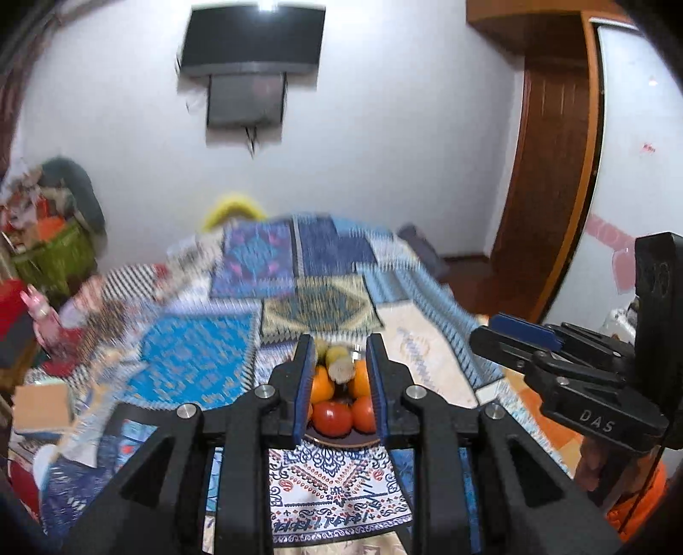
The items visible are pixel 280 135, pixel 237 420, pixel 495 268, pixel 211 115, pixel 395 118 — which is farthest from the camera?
pixel 495 268

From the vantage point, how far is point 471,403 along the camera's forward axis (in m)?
0.342

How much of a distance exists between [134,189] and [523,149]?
9.102ft

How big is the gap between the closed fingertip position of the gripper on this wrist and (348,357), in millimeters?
190

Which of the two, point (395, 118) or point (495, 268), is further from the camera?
point (495, 268)

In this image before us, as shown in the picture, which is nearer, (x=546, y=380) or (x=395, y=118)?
(x=546, y=380)

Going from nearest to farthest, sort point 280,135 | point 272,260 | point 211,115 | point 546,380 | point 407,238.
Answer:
point 546,380 → point 272,260 → point 211,115 → point 280,135 → point 407,238

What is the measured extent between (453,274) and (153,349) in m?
2.067

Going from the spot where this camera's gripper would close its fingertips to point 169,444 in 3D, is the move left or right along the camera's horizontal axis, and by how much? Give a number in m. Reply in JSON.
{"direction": "left", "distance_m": 0.049}

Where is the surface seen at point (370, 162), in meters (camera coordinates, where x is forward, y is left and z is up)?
(1.492, -0.167, 0.689)

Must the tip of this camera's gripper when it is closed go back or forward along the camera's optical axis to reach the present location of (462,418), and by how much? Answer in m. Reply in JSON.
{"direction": "back", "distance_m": 0.065}

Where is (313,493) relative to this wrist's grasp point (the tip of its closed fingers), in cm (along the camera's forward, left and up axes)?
(7.9, 3.1, -20.0)

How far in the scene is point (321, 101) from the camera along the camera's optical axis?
1.210 m

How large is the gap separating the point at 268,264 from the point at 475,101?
6.277 ft

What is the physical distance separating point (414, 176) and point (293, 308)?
144.9 cm

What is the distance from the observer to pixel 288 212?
4.889 ft

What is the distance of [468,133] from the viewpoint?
5.184 ft

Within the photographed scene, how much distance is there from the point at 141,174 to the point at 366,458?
1.577 metres

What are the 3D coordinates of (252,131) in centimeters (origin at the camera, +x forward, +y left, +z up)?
(117.8, 47.7, 76.2)

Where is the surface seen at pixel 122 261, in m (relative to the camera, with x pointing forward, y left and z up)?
(1.203, 1.372, 0.090)

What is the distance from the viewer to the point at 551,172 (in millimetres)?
1412

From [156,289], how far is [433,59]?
1.976 meters

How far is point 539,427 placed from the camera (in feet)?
0.911

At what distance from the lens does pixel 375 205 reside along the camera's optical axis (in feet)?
5.448

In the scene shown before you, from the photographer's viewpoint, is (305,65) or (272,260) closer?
(272,260)

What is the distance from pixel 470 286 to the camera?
1913mm

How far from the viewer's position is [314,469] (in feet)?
0.790
